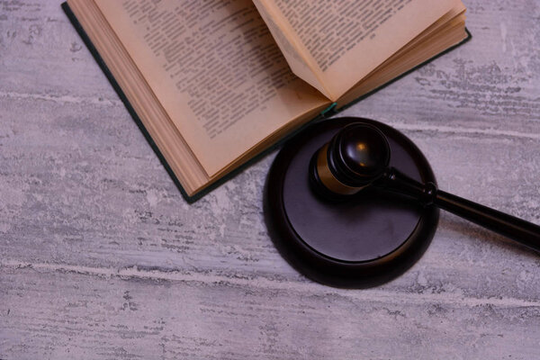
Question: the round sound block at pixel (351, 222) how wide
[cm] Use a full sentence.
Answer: To fit around the round sound block at pixel (351, 222), the fingers should spread 10.7 cm.

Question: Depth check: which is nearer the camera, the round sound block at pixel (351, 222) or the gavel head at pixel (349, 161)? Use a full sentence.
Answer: Out of the round sound block at pixel (351, 222) and the gavel head at pixel (349, 161), closest to the camera is the gavel head.

